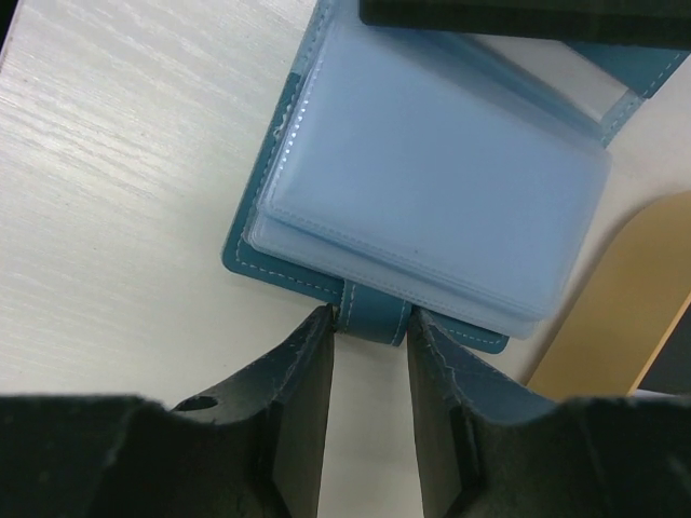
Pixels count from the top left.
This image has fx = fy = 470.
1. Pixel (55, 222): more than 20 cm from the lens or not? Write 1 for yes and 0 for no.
0
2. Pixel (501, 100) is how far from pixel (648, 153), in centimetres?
7.1 cm
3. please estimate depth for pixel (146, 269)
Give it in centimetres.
13.8 cm
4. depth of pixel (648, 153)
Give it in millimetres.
160 mm
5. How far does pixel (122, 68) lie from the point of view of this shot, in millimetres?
123 mm
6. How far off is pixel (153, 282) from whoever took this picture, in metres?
0.139 m
